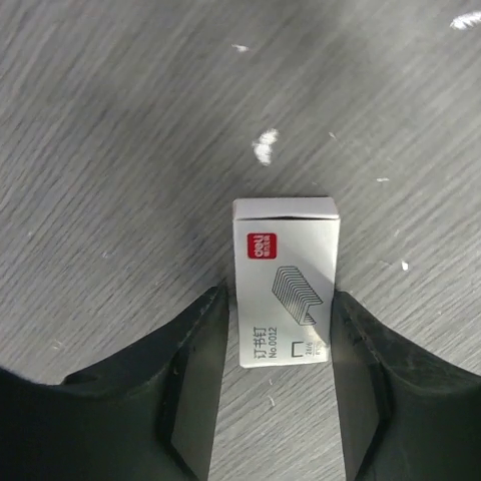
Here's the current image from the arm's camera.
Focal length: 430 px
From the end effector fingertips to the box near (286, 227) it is 4 cm.
